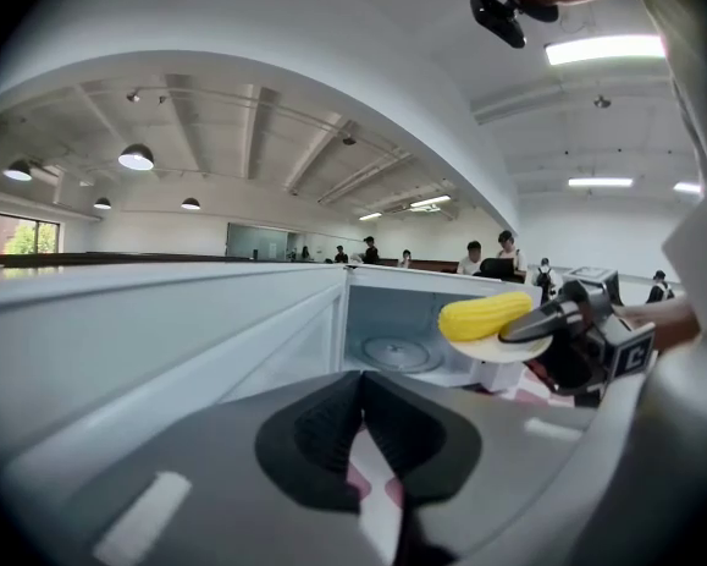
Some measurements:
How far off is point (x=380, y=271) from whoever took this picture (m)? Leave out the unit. 0.307
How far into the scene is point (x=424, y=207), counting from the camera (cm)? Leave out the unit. 450.3
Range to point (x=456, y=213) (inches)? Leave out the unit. 170.9
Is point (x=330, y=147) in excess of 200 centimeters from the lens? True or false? true
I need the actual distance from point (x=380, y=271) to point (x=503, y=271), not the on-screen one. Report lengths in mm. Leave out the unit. 1587
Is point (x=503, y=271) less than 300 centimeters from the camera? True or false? true
